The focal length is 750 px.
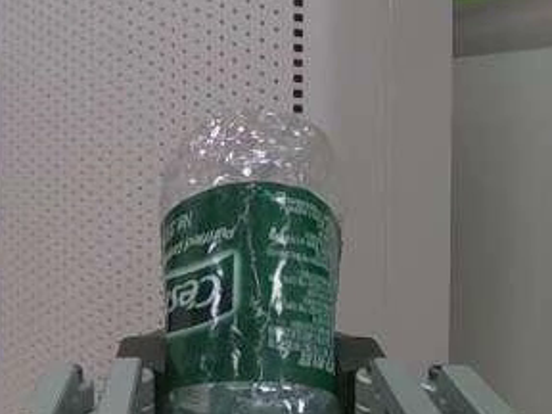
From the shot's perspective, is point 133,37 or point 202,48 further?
point 133,37

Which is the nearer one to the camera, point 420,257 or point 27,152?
point 420,257

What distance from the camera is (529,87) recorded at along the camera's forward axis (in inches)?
42.64

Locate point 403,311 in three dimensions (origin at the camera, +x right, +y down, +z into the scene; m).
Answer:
(0.133, 0.110, 0.813)

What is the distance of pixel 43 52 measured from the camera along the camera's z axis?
920mm

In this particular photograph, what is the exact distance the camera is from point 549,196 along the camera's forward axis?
107.6 centimetres

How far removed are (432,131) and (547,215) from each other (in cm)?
31.3

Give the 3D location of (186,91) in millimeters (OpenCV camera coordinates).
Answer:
(-92, -119, 766)

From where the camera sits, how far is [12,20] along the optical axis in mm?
963

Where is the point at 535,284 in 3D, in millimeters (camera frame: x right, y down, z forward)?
(362, 108, 1093)

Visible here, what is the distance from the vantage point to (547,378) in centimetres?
108.8

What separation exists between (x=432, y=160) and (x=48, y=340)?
1.690 ft

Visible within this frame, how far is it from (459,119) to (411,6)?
375 millimetres

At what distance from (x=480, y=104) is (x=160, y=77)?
54.1 cm

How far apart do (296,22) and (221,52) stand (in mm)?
90

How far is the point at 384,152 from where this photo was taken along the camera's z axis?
0.765m

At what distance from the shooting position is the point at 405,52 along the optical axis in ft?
2.619

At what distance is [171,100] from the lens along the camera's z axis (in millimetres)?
781

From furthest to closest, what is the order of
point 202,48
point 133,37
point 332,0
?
point 133,37 → point 202,48 → point 332,0

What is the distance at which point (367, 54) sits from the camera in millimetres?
733

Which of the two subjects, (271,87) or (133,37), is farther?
(133,37)

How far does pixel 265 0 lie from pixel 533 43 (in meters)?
0.528

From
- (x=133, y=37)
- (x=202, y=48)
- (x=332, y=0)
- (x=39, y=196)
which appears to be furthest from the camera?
(x=39, y=196)
